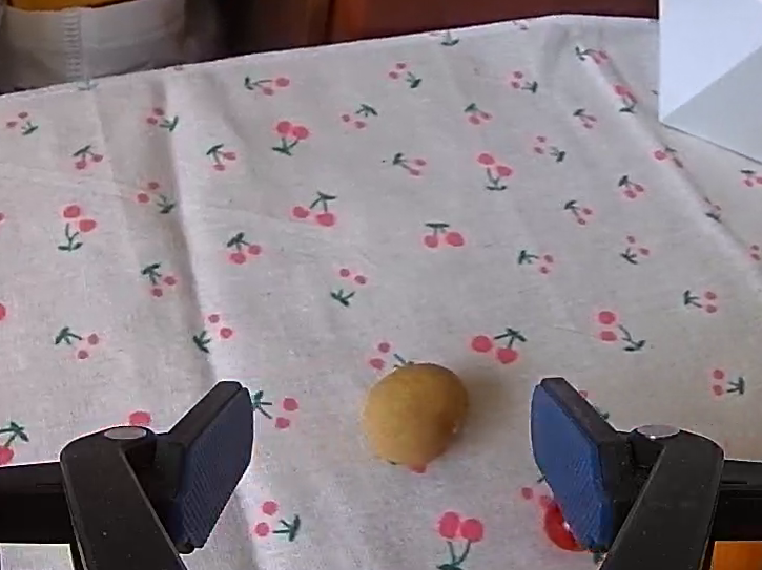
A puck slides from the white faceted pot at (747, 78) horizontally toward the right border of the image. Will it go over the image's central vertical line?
No.
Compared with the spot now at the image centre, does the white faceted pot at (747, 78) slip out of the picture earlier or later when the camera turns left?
Earlier.
